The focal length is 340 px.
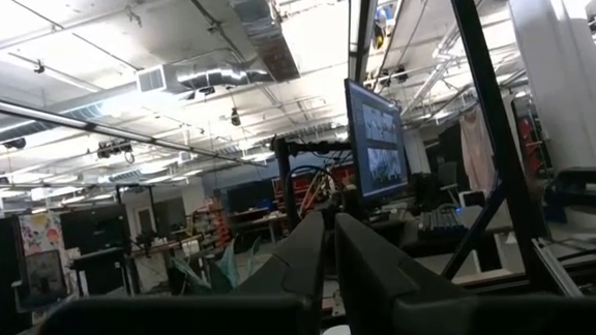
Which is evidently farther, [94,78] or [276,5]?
[94,78]

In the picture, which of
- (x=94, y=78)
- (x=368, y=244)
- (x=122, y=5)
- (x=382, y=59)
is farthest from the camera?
(x=382, y=59)

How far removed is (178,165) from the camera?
524.6cm

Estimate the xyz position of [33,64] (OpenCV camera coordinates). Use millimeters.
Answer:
(-2716, -1057, 3414)

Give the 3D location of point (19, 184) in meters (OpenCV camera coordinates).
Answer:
(-3.896, 0.239, 4.639)

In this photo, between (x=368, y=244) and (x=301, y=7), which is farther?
(x=301, y=7)

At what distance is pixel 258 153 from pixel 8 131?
3096mm

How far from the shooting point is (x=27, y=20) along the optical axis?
2888 millimetres

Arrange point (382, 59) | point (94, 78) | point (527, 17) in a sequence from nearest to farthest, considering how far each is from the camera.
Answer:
point (527, 17), point (94, 78), point (382, 59)

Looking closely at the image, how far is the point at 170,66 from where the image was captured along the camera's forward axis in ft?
12.546

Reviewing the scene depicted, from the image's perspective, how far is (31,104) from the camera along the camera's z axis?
3816mm

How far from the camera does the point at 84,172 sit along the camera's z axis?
5.021 metres

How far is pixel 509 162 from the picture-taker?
0.679m

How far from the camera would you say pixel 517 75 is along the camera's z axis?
4140mm

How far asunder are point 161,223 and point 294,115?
253.8 cm

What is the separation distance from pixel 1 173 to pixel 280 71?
4.052 metres

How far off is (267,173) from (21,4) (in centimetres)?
332.6

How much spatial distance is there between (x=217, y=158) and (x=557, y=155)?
4328 millimetres

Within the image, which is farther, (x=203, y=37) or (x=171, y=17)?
(x=203, y=37)

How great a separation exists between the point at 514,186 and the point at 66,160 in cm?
568.5

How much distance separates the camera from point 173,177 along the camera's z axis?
17.070 ft

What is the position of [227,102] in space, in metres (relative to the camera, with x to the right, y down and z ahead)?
(-1.094, -0.997, 5.178)

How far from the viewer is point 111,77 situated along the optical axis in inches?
157.46
